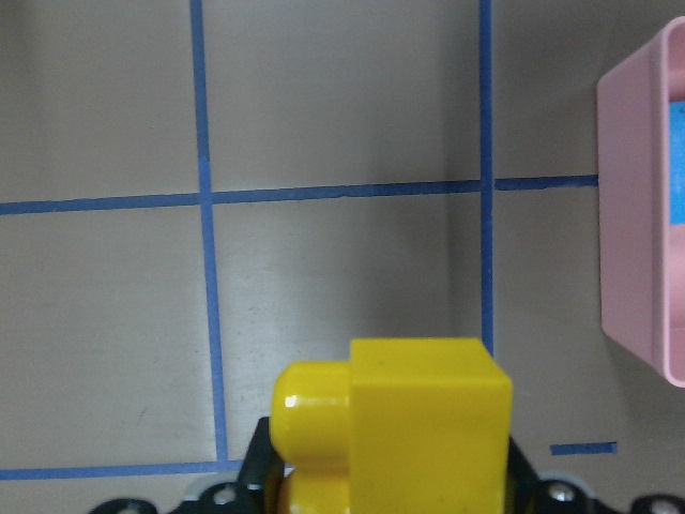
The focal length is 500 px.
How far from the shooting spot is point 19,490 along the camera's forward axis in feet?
1.493

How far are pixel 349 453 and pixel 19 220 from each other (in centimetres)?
42.4

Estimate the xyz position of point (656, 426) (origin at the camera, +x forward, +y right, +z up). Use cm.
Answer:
(44.7, 28.2, -15.2)

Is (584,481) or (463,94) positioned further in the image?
(584,481)

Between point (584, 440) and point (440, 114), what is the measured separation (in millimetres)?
319

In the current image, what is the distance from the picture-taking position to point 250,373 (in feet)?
1.455

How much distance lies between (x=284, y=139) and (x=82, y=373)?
274 millimetres

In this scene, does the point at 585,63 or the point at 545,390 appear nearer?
the point at 585,63

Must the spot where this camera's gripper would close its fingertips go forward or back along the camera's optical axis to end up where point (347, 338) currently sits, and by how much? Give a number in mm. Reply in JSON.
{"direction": "forward", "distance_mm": 280}

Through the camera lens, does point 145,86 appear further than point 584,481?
No

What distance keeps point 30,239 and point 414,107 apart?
0.351 metres

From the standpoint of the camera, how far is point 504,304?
43.7 cm

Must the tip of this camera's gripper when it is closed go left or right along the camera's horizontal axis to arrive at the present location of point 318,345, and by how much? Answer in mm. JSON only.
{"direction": "left", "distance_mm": 36}

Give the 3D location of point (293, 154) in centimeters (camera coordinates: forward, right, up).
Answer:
(42.5, -4.4, 8.9)

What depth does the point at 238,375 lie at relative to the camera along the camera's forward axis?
0.444 meters

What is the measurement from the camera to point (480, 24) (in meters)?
0.414

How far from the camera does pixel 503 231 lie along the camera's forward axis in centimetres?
43.1

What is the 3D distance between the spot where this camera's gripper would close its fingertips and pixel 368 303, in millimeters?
278

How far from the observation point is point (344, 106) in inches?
16.56

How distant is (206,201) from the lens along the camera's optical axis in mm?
428

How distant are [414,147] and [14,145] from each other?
343 millimetres

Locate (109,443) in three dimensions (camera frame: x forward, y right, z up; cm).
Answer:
(45.0, -21.4, -16.8)

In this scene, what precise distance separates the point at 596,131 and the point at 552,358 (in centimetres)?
20.0

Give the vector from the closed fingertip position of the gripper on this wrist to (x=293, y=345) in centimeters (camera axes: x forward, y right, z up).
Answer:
(28.1, -5.8, -1.9)

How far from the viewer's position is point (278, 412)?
0.132m
